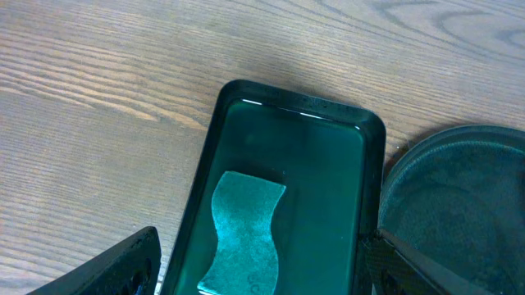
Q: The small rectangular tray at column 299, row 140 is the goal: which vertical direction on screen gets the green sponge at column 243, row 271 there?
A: up
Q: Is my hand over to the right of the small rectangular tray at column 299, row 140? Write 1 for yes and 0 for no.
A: 0
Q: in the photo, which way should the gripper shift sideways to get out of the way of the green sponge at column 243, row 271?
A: right
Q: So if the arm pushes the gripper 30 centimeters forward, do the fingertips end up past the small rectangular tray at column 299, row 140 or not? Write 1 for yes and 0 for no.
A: 1
